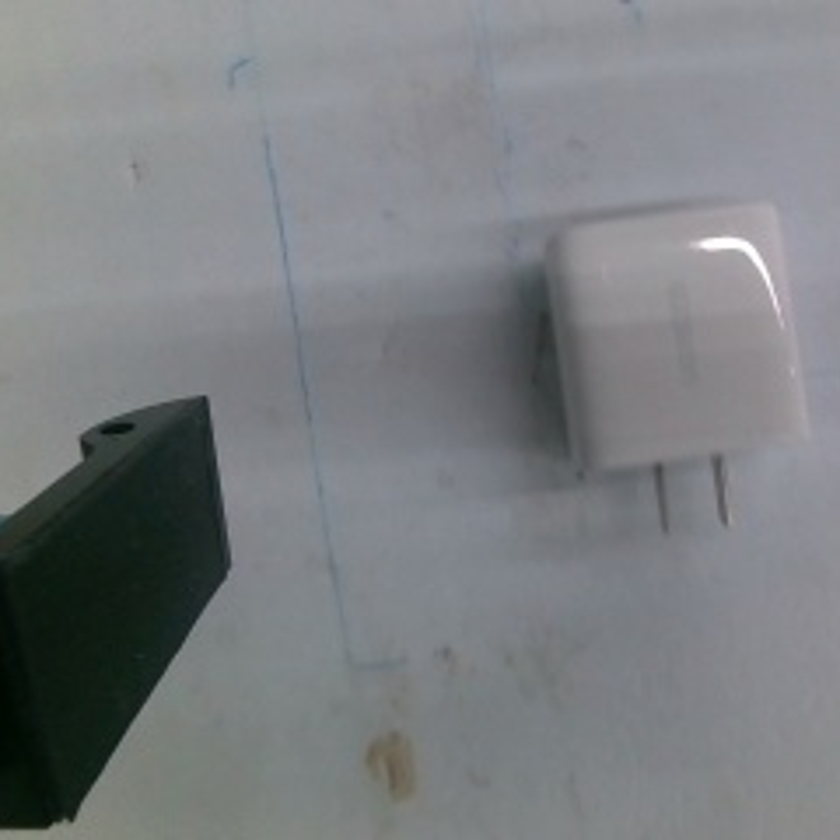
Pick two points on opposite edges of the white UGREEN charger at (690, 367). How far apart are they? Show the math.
Physical size ≈ 4.7 cm
Endpoints: (564, 385), (797, 353)
Apparent size = sqrt((797 - 564)^2 + (385 - 353)^2) = 235 px
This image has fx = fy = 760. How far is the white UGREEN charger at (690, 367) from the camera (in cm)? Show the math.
Distance = focal length * physical size / apparent size = 760 * 4.7 / 235 = 15.2 cm
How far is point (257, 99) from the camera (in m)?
0.178
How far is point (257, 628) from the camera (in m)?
0.173
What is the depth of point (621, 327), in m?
0.150
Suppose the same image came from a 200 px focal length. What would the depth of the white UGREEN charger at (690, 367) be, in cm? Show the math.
Distance = focal length * physical size / apparent size = 200 * 4.7 / 235 = 4.0 cm
